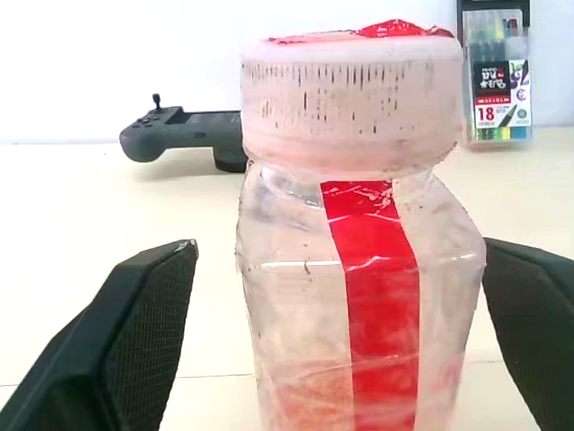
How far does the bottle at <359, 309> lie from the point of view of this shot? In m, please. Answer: 0.069
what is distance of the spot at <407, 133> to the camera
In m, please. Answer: 0.067
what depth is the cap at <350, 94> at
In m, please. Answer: 0.063
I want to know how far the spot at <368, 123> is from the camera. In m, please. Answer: 0.065
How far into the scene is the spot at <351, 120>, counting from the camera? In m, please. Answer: 0.065
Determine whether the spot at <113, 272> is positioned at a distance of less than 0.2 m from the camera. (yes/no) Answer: yes
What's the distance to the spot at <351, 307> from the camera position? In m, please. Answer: 0.068
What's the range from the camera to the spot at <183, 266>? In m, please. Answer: 0.093
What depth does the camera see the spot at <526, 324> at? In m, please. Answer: 0.075
